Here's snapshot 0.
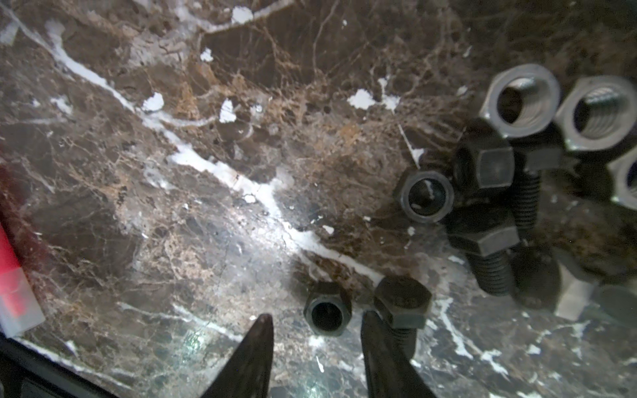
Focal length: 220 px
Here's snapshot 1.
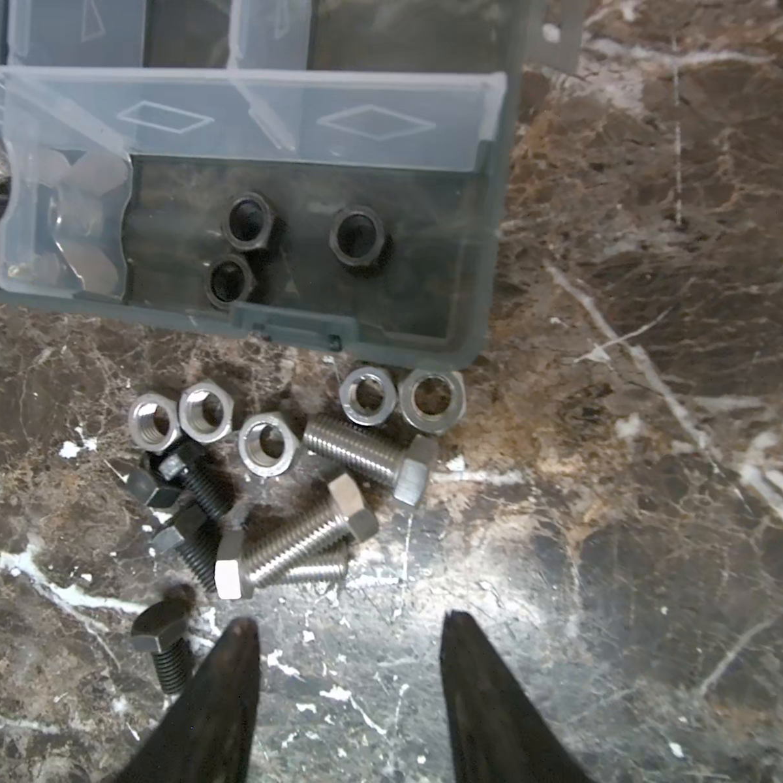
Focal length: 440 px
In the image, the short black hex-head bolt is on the left.
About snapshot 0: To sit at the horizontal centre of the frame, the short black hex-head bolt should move left.
